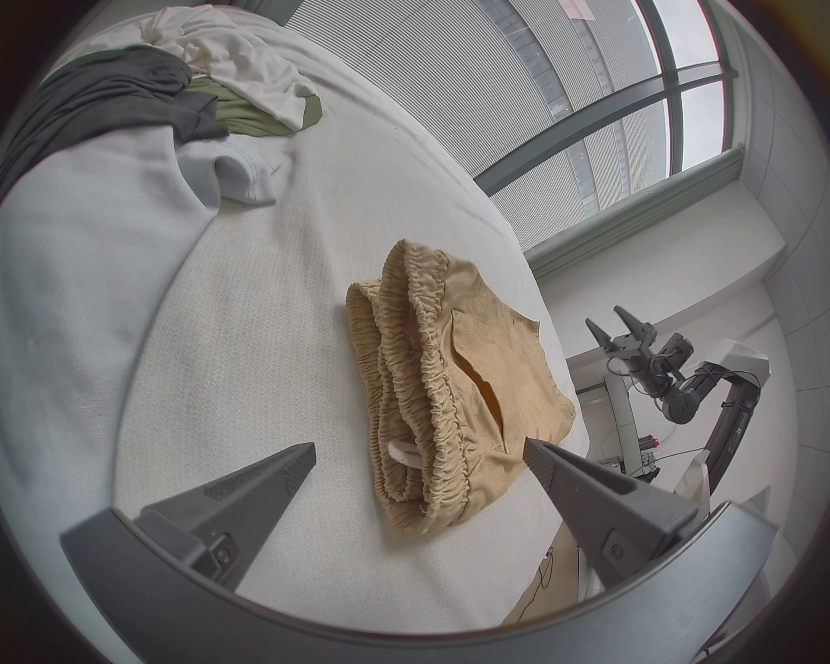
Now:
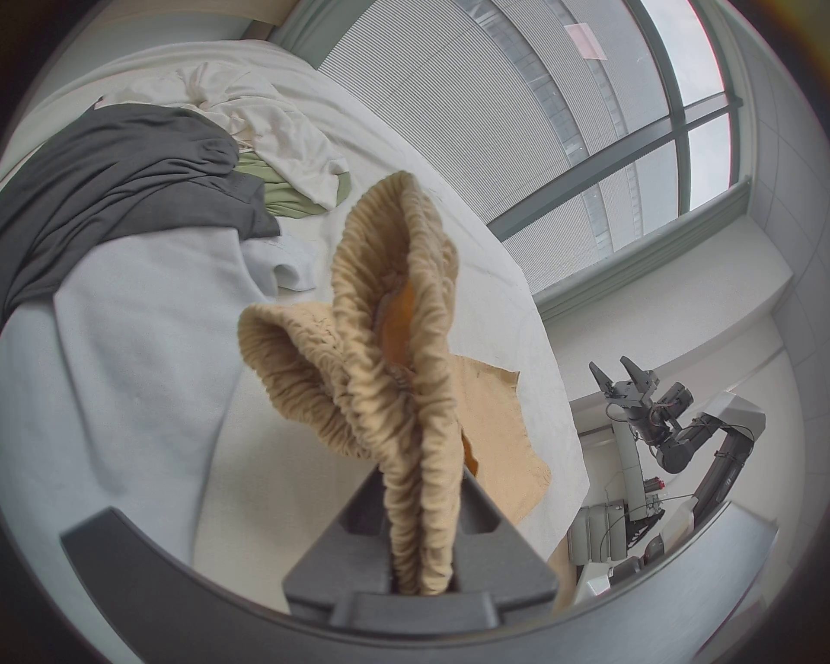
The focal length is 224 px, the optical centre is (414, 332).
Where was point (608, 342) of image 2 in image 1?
[599, 300]
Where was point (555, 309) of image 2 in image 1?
[545, 267]
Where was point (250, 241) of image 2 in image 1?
[190, 143]
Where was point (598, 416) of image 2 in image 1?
[592, 373]
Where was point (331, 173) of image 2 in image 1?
[297, 95]
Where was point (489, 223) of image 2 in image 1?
[474, 178]
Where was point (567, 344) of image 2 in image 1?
[559, 302]
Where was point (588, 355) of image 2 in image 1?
[581, 313]
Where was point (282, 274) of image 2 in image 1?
[226, 177]
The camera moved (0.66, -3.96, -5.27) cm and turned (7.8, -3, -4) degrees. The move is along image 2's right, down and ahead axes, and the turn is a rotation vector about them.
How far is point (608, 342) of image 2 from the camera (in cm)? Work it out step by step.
Match in image 1: (599, 300)
Lens distortion: too large to triangulate
Estimated depth ≈ 151.7 cm
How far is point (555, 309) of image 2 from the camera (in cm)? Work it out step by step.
Match in image 1: (545, 267)
Lens distortion: too large to triangulate
Estimated depth ≈ 176.4 cm
